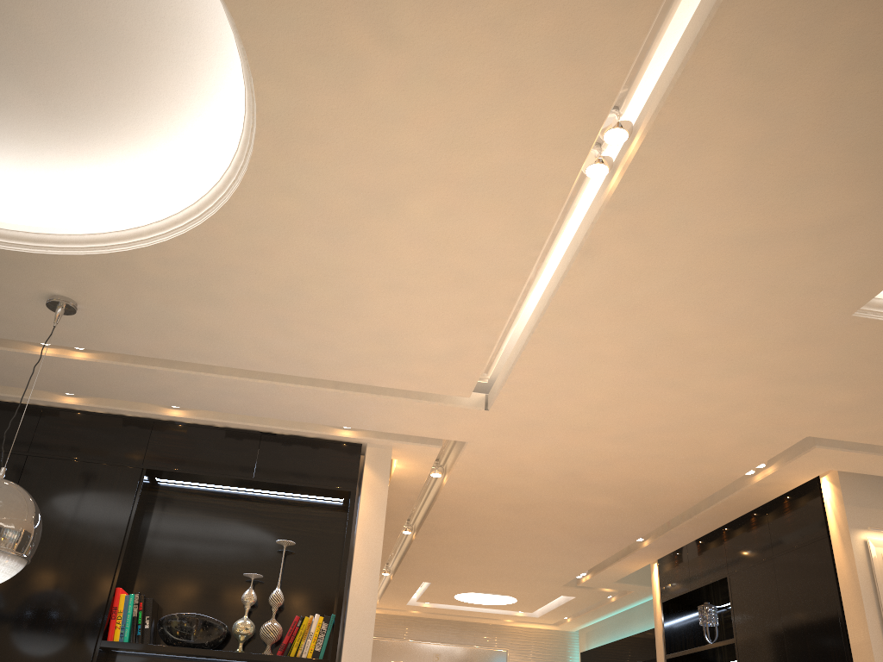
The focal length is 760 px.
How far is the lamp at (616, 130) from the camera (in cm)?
237.0
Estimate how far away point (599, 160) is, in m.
2.458
